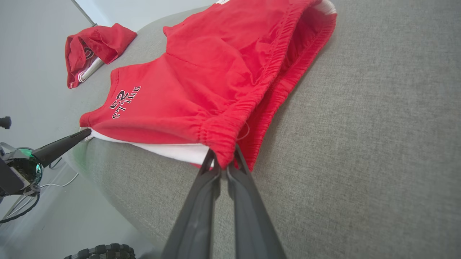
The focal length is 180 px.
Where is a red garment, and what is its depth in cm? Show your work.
Location: (103, 40)
Opposite edges: (81, 31), (102, 61)
Span in pixels = sqrt((102 - 81)^2 + (61 - 31)^2) = 37 px
True span: about 8.4 cm
Distance = focal length * true span / span in pixels = 180 * 8.4 / 37 = 40.9 cm
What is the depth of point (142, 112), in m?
0.22
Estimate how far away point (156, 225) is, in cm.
16.4
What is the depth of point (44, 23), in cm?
73.3
